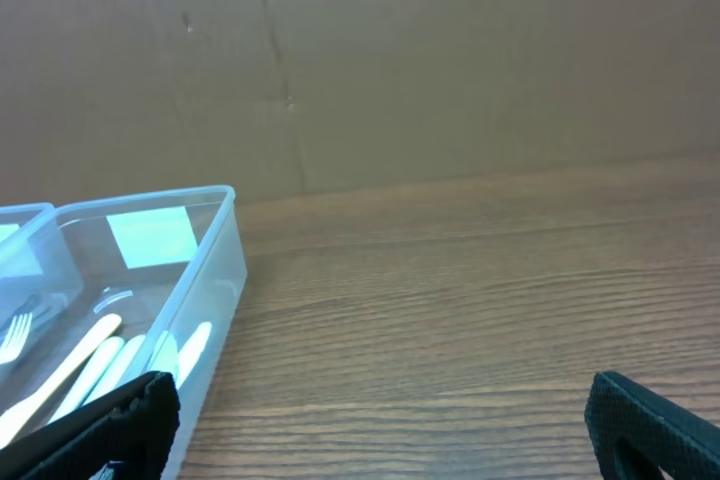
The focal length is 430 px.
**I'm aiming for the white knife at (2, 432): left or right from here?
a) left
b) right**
a) left

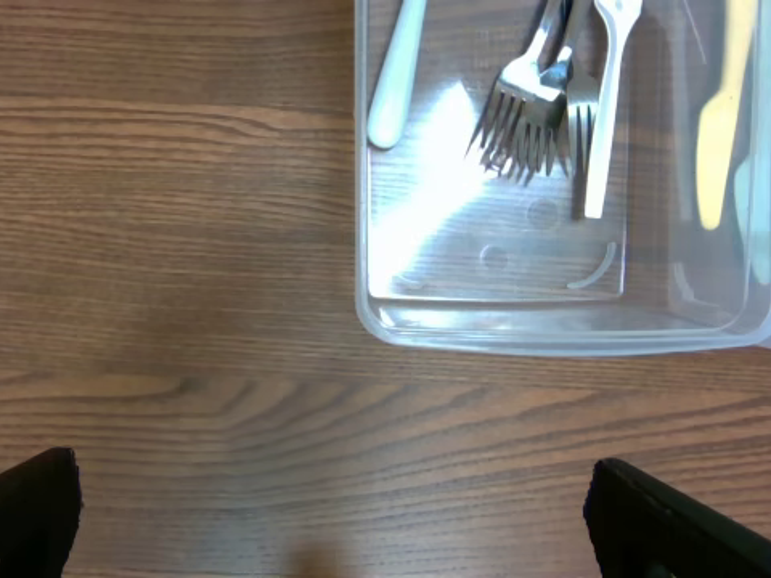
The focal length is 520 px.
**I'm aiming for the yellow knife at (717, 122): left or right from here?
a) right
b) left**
a) right

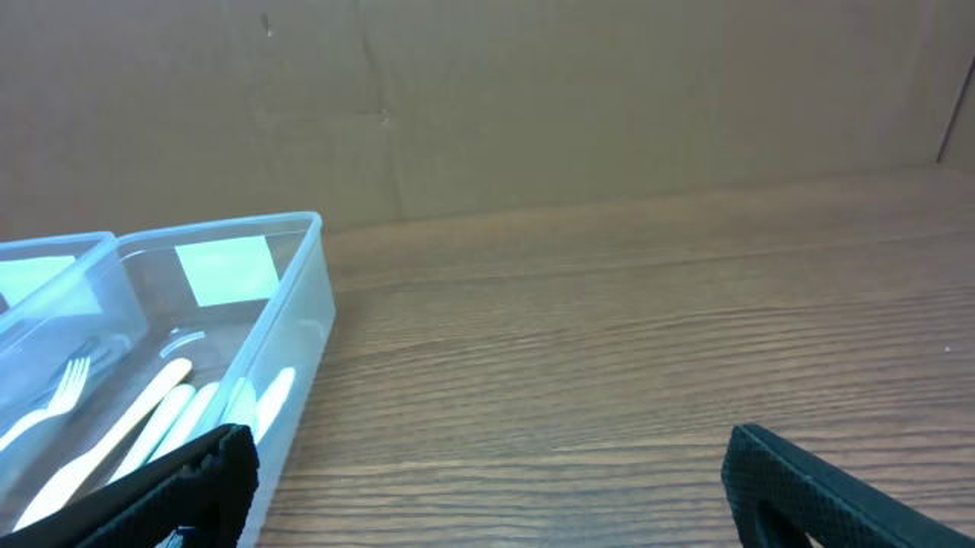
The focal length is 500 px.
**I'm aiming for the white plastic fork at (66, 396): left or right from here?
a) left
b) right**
a) left

